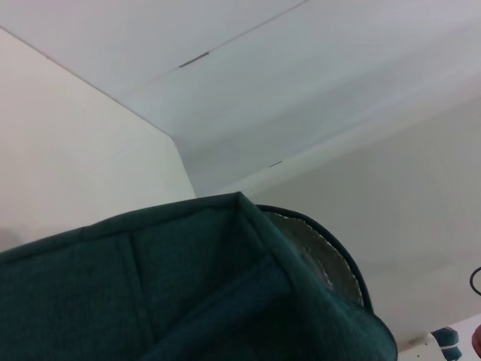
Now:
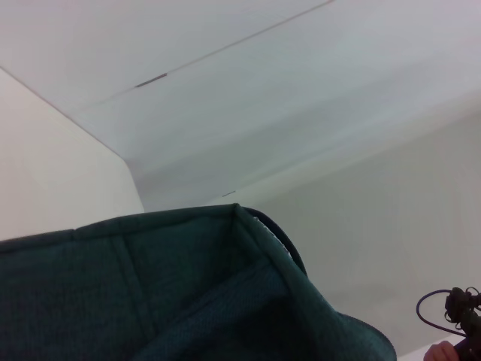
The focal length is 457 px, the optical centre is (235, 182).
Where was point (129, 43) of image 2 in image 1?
[169, 25]
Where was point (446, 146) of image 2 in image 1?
out of view
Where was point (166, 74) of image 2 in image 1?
[208, 52]
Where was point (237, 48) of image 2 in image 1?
[279, 21]
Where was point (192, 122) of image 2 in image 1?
[235, 97]
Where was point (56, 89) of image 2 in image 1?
[102, 75]
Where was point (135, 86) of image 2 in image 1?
[178, 67]
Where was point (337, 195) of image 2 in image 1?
[389, 161]
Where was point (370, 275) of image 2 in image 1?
[423, 242]
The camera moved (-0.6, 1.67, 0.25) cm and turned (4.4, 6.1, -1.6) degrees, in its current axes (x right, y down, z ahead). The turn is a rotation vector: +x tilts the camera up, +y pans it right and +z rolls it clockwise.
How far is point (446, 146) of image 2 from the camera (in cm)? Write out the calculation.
Same point in image 1: out of view, so can't triangulate
Depth ~ 149.0 cm
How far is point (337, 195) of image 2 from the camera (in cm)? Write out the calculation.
Same point in image 1: (389, 161)
Lens distortion: small
Corrected for the turn = (389, 161) rotated by (-4.4, -6.1, 1.6) degrees = (336, 200)
Parallax in y = 200 - 195 = 5 px, too small to triangulate
Depth ~ 149.5 cm
